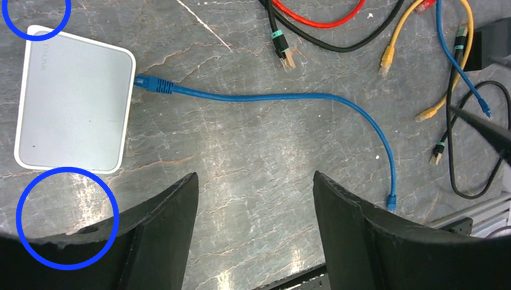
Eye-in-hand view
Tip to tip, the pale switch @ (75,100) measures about 10 cm.
